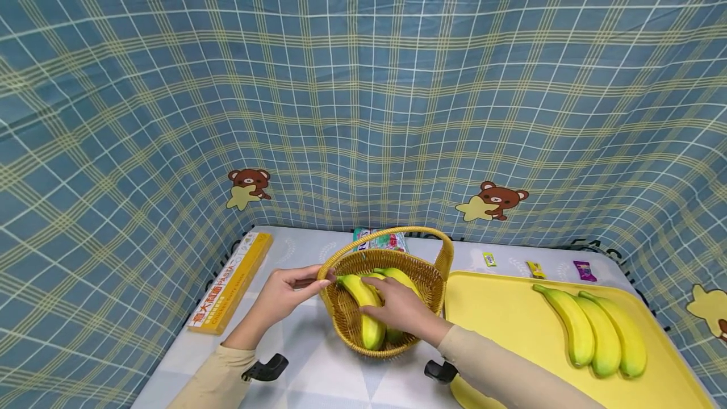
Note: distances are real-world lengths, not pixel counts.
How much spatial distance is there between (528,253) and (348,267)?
0.495 metres

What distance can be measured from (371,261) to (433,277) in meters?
0.150

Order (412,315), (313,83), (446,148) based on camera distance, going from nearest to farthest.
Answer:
(412,315) → (313,83) → (446,148)

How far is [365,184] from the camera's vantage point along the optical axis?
63.1 cm

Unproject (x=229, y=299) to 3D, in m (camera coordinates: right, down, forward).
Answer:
(-0.301, 0.232, 0.591)

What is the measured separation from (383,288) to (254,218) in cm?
49.6

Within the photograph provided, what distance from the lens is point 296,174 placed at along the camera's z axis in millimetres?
673

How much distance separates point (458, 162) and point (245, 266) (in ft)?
1.879

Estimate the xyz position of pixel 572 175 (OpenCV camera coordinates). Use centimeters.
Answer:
(43.0, -7.0, 55.9)

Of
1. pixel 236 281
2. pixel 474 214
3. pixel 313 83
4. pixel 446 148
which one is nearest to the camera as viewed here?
pixel 313 83

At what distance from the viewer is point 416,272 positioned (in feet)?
2.128

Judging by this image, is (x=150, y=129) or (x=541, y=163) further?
(x=541, y=163)

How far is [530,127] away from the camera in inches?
19.83

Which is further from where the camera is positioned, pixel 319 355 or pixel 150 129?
pixel 319 355

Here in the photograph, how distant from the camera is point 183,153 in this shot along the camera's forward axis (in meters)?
0.526

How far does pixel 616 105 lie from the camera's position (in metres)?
0.440

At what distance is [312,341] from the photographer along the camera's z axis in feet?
1.819

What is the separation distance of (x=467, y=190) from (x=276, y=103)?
471 mm

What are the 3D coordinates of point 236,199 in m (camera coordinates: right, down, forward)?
(-0.342, -0.015, 0.705)

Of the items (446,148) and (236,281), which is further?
(236,281)

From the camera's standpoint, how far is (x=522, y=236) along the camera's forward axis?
0.718 meters

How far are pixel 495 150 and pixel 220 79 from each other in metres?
0.567

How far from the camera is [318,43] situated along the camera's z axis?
446 mm
